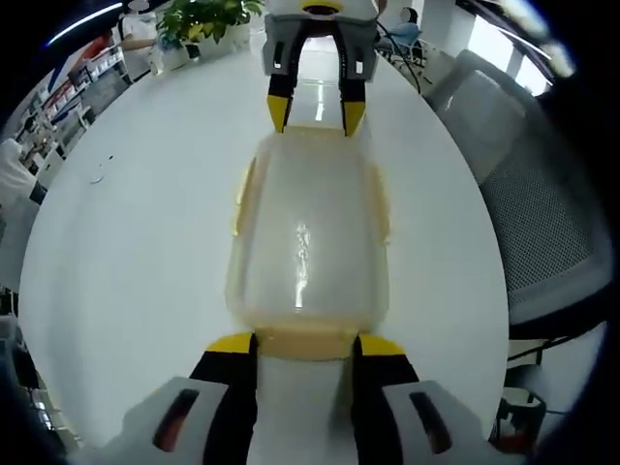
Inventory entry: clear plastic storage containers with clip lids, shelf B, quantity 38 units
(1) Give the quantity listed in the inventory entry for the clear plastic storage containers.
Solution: 38 units
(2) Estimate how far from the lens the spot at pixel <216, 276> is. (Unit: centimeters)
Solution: 14.5
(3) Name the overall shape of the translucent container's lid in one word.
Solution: Rectangular
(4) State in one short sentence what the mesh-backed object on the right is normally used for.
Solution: It is a chair, used for sitting on.
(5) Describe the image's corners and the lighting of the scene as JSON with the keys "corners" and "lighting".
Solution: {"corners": "dark", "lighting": "bright indoor"}
